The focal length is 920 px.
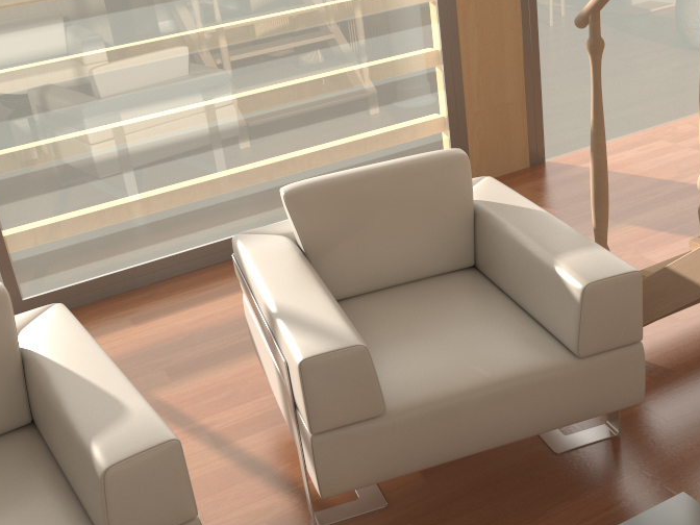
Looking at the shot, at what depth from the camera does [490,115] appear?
14.9 feet

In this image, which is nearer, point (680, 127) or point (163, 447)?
point (163, 447)

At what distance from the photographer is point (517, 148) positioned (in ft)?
15.4

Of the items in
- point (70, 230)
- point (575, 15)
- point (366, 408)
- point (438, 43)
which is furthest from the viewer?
point (575, 15)

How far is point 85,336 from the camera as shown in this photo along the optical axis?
2.32 m

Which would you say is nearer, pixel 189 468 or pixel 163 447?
pixel 163 447

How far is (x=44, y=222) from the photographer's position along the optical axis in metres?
3.74

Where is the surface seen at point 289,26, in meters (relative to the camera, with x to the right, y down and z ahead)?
(-0.26, -1.01, 3.95)

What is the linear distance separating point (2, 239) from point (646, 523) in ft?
9.07

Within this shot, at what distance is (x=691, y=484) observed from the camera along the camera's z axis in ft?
7.82

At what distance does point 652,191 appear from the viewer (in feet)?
13.9

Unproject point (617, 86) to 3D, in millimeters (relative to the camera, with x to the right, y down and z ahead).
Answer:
(1420, -933, 4885)

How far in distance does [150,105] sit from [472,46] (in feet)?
5.16

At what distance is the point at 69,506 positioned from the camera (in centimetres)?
200

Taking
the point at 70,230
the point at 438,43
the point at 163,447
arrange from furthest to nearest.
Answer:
the point at 438,43 > the point at 70,230 > the point at 163,447

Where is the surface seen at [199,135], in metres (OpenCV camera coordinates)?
(-0.64, -0.54, 3.92)

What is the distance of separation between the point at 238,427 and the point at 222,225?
1387 millimetres

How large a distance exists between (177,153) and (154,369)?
3.35 ft

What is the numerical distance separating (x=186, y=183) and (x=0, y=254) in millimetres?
806

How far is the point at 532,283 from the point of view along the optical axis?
8.09 ft

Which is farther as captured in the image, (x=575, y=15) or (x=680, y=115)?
(x=680, y=115)

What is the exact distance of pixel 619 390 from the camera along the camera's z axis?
93.2 inches

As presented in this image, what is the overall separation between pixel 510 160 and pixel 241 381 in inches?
84.8
